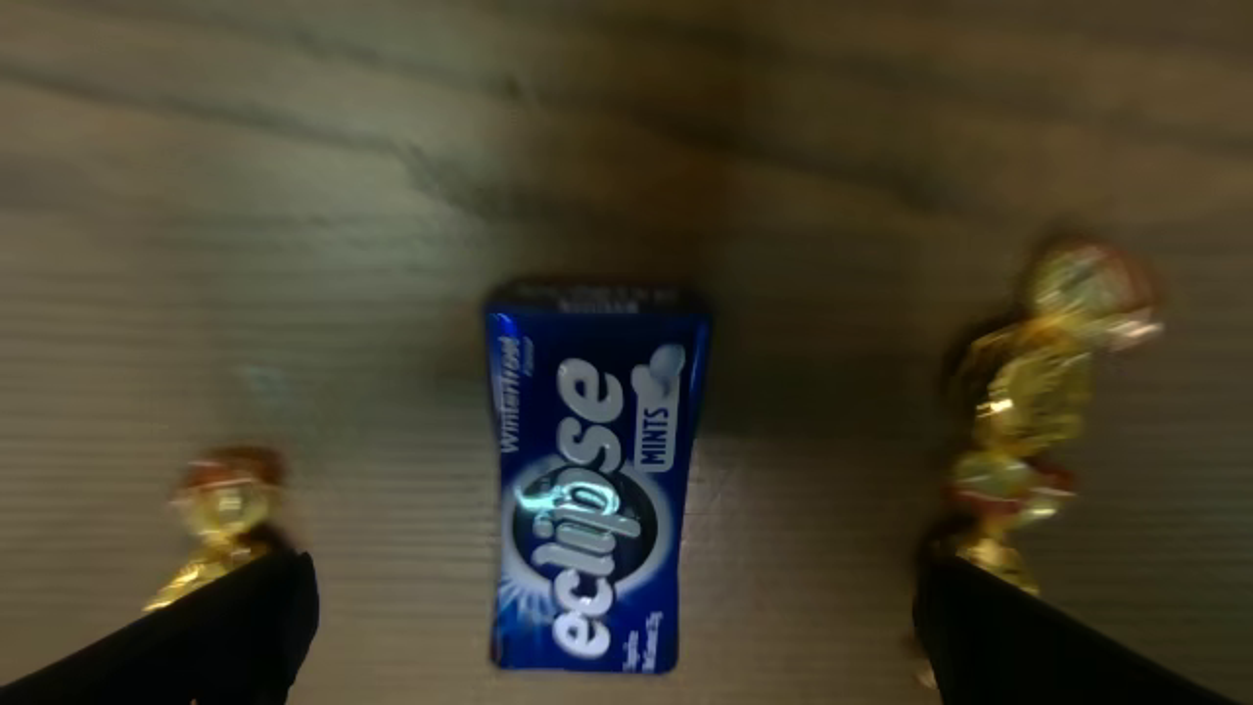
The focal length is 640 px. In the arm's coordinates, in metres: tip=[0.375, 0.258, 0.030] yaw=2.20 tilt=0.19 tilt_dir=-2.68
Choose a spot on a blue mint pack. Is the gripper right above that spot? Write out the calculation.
Blue mint pack: at (598, 480)
Going straight down, the gripper lands at: (622, 501)
Error right in the picture ≈ -0.004 m
Error up in the picture ≈ 0.004 m
Picture right, in the arm's axes = (cos(yaw), sin(yaw)) = (cos(2.20), sin(2.20)) = (-0.589, 0.808)
Picture up, in the arm's axes = (-sin(yaw), cos(yaw)) = (-0.808, -0.589)
Move = error right × picture right + error up × picture up = -0.004 × (-0.589, 0.808) + 0.004 × (-0.808, -0.589) = (-0.001, -0.006) m
Target = tip + move = (0.375, 0.258) + (-0.001, -0.006) = (0.374, 0.252) m
Distance to move = √((-0.001)² + (-0.006)²) = 0.006 m
Lined up (within 0.02 m)? 0.006 < 0.02, so yes
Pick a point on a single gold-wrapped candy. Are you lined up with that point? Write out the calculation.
Single gold-wrapped candy: at (222, 514)
Going straight down, the gripper lands at: (622, 501)
Error right in the picture ≈ -0.082 m
Error up in the picture ≈ -0.013 m
Picture right, in the arm's axes = (cos(yaw), sin(yaw)) = (cos(2.20), sin(2.20)) = (-0.589, 0.808)
Picture up, in the arm's axes = (-sin(yaw), cos(yaw)) = (-0.808, -0.589)
Move = error right × picture right + error up × picture up = -0.082 × (-0.589, 0.808) + (-0.013) × (-0.808, -0.589) = (0.059, -0.059) m
Target = tip + move = (0.375, 0.258) + (0.059, -0.059) = (0.434, 0.199) m
Distance to move = √(0.059² + (-0.059)²) = 0.083 m
Lined up (within 0.02 m)? 0.083 ≥ 0.02, so no
